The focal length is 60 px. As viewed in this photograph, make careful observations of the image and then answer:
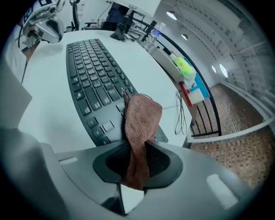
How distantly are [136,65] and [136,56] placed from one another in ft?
0.253

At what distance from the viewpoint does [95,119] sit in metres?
0.094

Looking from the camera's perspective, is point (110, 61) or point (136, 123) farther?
point (110, 61)

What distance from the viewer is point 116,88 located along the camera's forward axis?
0.416 ft

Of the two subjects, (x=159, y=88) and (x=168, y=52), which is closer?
(x=159, y=88)

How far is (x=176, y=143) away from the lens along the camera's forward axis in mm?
189

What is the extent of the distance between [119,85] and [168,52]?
2.804 ft

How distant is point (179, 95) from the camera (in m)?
0.311

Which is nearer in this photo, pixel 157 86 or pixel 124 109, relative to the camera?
pixel 124 109

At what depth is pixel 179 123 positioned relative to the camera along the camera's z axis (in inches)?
9.18

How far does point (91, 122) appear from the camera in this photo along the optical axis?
0.090m

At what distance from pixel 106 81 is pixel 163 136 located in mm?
183

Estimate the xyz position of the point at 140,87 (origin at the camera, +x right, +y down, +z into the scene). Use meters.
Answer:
(0.005, -0.062, 0.186)

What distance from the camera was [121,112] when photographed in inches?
4.61

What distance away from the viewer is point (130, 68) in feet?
0.646

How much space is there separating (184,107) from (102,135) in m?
0.366

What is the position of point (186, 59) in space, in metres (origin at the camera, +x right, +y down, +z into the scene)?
(0.421, -0.427, 0.406)
